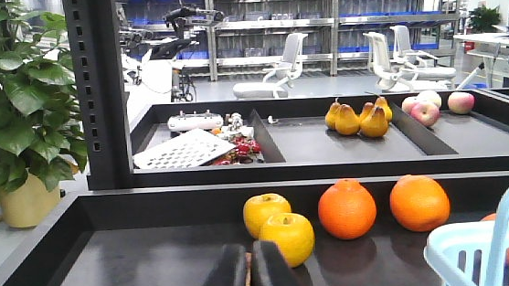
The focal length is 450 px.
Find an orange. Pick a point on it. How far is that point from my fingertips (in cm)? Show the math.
Where the fingertips would meet: pixel (249, 274), depth ≈ 12.0 cm
Orange: pixel (346, 206), depth ≈ 71.0 cm
Forward = object depth - fingertip depth = 71.0 - 12.0 = 59.0 cm
Right of the fingertips ≈ 15.4 cm
Down from the fingertips ≈ 4.2 cm
Straight-line distance = sqrt(forward^2 + right^2 + down^2) = sqrt(59.0^2 + 15.4^2 + 4.2^2) = 61.1 cm
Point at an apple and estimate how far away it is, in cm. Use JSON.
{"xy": [461, 101], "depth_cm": 148.7}
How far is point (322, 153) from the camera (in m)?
1.17
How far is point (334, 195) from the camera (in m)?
0.73
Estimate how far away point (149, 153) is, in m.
1.14
